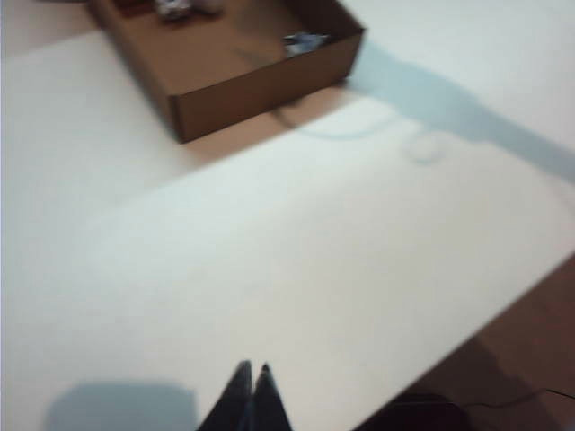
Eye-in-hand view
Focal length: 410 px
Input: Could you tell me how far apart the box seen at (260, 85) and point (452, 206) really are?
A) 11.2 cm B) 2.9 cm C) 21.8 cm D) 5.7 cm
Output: C) 21.8 cm
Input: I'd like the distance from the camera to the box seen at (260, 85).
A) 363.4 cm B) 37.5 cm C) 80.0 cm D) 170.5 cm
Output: B) 37.5 cm
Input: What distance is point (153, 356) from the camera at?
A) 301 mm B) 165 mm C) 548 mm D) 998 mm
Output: A) 301 mm
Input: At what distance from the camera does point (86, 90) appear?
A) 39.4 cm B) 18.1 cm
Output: A) 39.4 cm
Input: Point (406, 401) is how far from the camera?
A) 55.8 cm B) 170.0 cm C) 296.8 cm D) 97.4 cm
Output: D) 97.4 cm
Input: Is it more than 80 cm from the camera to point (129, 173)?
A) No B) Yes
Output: A) No
